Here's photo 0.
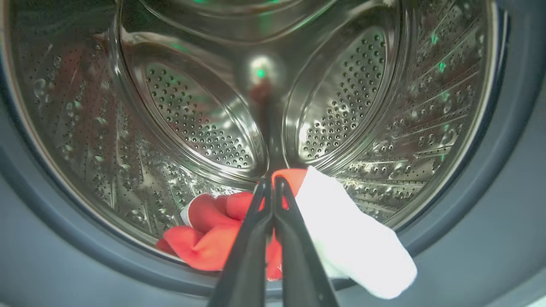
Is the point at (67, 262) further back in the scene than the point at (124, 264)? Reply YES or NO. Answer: NO.
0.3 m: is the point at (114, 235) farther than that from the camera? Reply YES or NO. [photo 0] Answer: NO.
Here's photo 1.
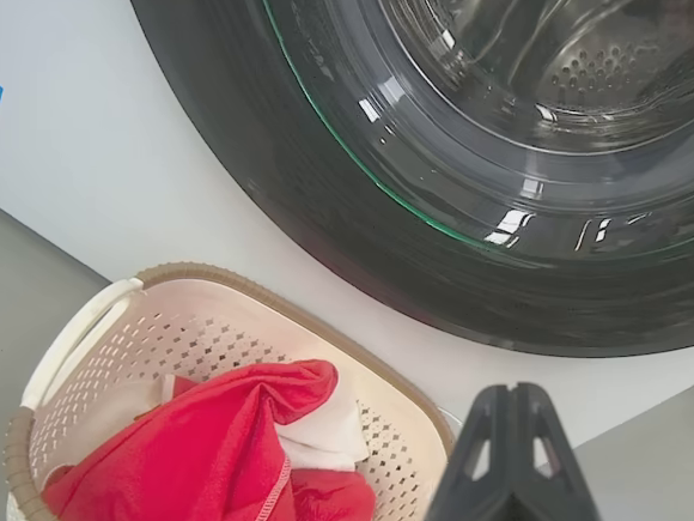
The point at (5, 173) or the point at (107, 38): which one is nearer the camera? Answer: point at (107, 38)
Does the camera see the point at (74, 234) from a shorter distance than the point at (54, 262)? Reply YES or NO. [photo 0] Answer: NO.
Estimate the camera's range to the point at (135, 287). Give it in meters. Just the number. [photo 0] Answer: 0.185
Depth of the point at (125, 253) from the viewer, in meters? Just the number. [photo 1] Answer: 0.561
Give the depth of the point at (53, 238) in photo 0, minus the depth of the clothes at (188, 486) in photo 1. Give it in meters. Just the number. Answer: -0.245
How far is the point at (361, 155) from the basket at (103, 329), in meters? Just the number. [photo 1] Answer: 0.209
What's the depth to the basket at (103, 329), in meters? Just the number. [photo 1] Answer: 0.438
